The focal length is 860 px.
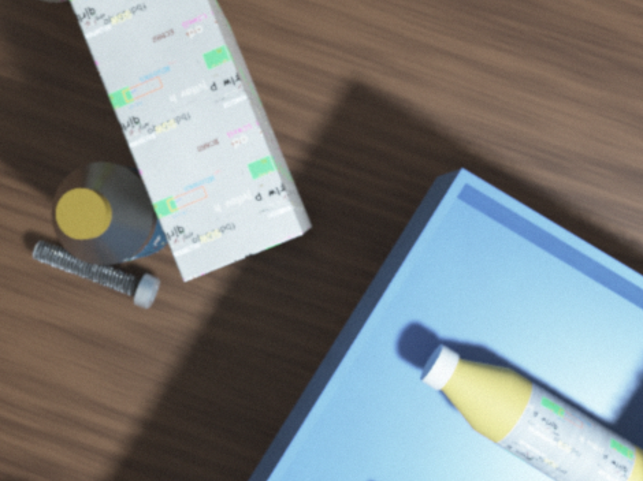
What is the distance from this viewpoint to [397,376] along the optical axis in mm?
642

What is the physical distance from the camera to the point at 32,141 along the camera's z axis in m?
0.64

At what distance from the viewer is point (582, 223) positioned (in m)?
0.64

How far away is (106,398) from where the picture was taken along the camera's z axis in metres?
0.65

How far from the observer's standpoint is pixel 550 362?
64.1cm

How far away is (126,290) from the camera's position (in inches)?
24.68

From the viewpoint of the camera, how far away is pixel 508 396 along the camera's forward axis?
592mm

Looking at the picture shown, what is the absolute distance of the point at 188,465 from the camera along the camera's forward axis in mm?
649

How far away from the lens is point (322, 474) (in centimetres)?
64.5
